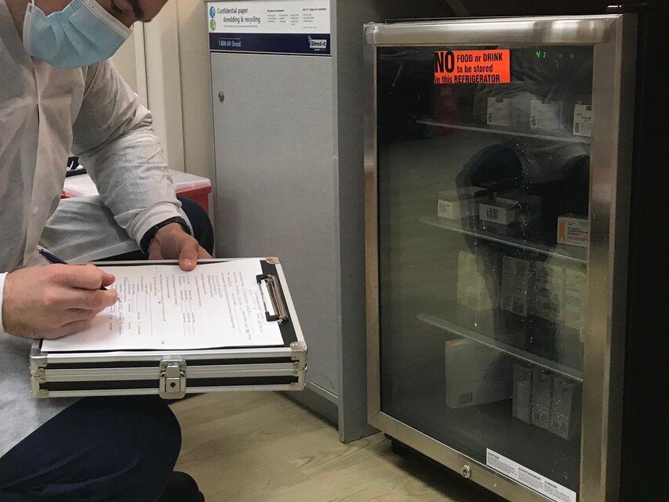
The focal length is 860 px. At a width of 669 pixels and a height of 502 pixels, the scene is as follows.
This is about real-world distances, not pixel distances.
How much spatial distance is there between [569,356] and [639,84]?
471mm

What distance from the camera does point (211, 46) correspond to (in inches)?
78.3

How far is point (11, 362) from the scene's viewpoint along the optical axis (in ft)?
3.47

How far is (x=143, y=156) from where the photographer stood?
4.74 feet

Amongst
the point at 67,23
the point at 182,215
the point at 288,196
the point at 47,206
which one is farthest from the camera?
the point at 288,196

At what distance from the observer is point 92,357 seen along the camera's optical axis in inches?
39.3

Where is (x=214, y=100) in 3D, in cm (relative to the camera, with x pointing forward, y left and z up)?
(201, 29, 36)

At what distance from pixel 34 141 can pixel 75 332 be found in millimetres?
277

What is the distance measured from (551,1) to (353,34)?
1.52 ft

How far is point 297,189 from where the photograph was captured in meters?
1.78

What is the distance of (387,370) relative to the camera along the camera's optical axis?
5.60ft

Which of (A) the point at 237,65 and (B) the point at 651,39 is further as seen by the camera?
(A) the point at 237,65

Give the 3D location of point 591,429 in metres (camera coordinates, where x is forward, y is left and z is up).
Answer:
(1.30, -0.37, -0.26)

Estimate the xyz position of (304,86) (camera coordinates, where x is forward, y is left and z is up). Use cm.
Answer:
(170, 6, 33)

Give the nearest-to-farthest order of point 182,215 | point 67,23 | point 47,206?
point 67,23, point 47,206, point 182,215

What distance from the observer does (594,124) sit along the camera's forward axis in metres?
1.19

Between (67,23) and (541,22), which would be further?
(541,22)

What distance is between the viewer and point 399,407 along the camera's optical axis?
1710mm

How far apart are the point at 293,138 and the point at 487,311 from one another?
0.53 metres

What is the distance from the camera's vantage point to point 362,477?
5.40 ft

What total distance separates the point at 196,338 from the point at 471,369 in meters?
0.73

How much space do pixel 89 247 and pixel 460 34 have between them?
27.7 inches

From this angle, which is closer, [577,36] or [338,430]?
[577,36]
